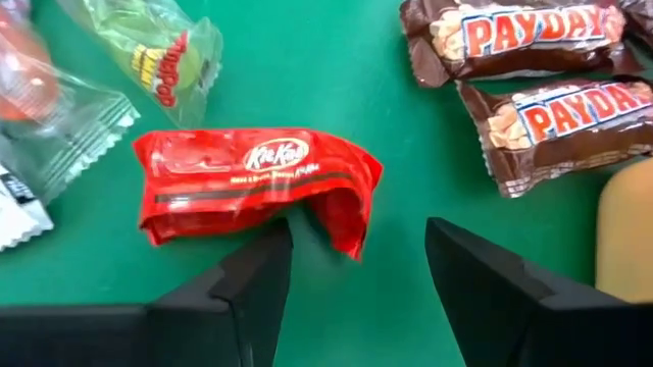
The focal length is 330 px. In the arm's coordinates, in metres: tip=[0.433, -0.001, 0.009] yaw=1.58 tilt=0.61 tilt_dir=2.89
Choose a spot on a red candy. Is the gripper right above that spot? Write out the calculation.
Red candy: at (228, 174)
Going straight down, the gripper lands at: (356, 238)
Error right in the picture: about -0.041 m
Error up in the picture: about 0.015 m
Picture right, in the arm's axes = (cos(yaw), sin(yaw)) = (cos(1.58), sin(1.58)) = (-0.009, 1.000)
Picture up, in the arm's axes = (-sin(yaw), cos(yaw)) = (-1.000, -0.009)
Move = error right * picture right + error up * picture up = -0.041 * (-0.009, 1.000) + 0.015 * (-1.000, -0.009) = (-0.015, -0.041) m
New position = tip + move = (0.433, -0.001) + (-0.015, -0.041) = (0.418, -0.042) m
Distance to move = sqrt((-0.015)^2 + (-0.041)^2) = 0.044 m
Lined up (within 0.02 m)? 0.044 >= 0.02, so no
